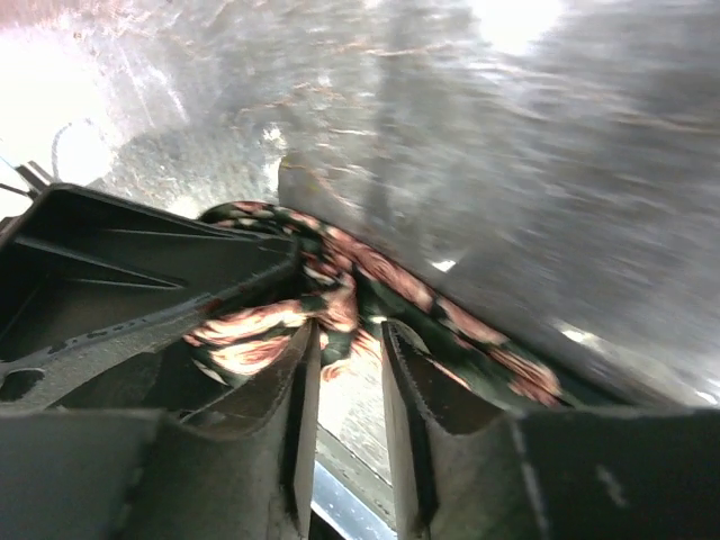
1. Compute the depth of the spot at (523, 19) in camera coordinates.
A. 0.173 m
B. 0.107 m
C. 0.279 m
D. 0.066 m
D
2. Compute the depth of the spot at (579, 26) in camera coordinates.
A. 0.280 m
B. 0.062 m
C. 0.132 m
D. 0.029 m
B
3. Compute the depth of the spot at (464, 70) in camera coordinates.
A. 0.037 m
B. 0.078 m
B
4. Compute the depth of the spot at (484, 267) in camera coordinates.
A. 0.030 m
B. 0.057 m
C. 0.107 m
C
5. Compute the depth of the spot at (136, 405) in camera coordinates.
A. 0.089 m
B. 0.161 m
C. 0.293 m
B
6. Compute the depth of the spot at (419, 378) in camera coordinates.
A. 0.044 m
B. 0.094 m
B
